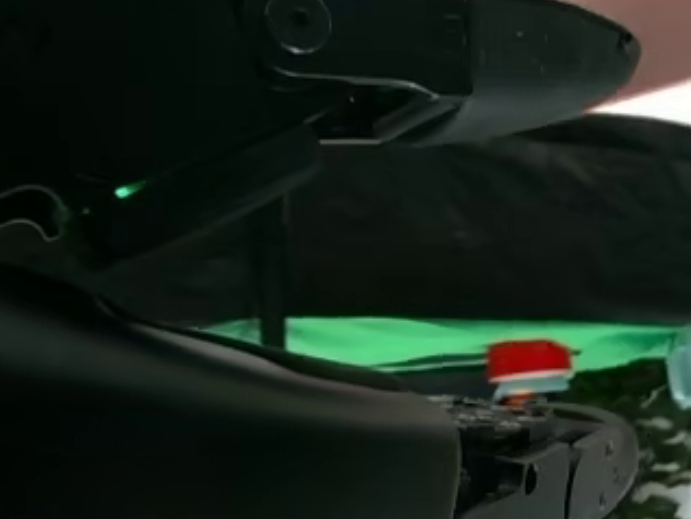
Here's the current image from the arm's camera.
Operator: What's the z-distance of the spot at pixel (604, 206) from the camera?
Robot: 961 millimeters
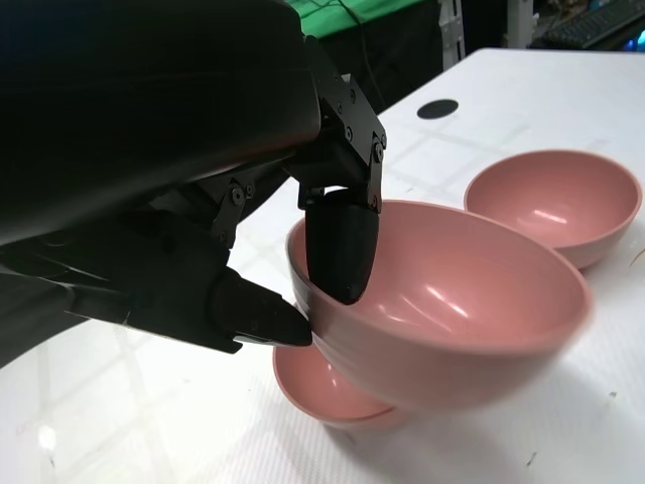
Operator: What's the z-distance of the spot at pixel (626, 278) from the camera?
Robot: 293 millimeters
